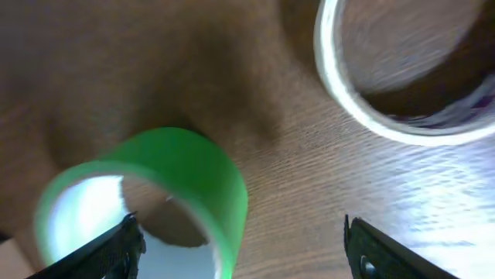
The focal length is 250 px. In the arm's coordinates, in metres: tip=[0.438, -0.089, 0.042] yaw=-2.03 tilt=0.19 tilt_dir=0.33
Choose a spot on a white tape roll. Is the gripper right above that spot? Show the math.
White tape roll: at (402, 77)
Spot straight below the gripper: (257, 174)
Gap right in the picture ≈ 0.068 m
Gap up in the picture ≈ 0.054 m
Picture right, in the arm's axes = (cos(yaw), sin(yaw)) = (cos(-2.03), sin(-2.03)) = (-0.443, -0.896)
Picture up, in the arm's axes = (-sin(yaw), cos(yaw)) = (0.896, -0.443)
Move = gap right × picture right + gap up × picture up = 0.068 × (-0.443, -0.896) + 0.054 × (0.896, -0.443) = (0.018, -0.085) m
New position = tip + move = (0.438, -0.089) + (0.018, -0.085) = (0.456, -0.174) m
Distance to move = √(0.018² + (-0.085)²) = 0.087 m
Lined up (within 0.02 m)? 0.087 ≥ 0.02, so no
